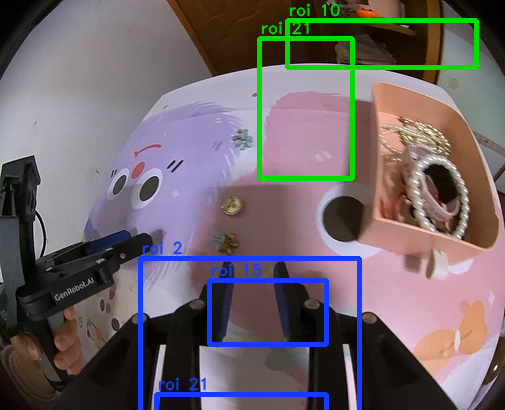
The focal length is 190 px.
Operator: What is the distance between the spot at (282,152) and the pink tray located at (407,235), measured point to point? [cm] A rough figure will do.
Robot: Around 14 centimeters
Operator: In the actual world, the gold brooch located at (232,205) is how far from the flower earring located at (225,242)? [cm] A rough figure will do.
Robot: Around 4 centimeters
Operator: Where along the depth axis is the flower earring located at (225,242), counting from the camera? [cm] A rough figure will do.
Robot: Around 17 centimeters
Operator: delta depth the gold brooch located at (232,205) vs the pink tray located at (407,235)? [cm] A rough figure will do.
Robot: Around 9 centimeters
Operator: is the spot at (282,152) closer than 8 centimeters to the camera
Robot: No
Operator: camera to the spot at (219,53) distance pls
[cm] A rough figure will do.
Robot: Around 99 centimeters
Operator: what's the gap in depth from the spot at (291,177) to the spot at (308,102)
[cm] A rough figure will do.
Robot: Around 4 centimeters
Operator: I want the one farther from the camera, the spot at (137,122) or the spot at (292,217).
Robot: The spot at (137,122)
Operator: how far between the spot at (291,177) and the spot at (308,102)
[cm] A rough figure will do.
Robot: Around 12 centimeters
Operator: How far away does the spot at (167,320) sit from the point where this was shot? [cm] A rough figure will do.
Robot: Around 7 centimeters
